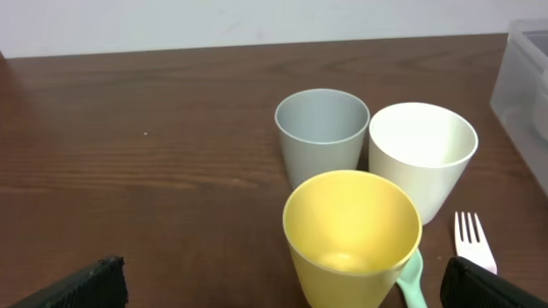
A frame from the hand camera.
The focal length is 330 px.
Prompt: How far does the point at column 91, row 271 lie from the point of view of this shot?
Response: Estimated at 8.3cm.

Prompt: Distance of the point at column 78, row 253 from camera < 60cm? Yes or no?
Response: yes

Prompt: depth from camera for the point at column 36, row 21
Response: Somewhere near 57.8cm.

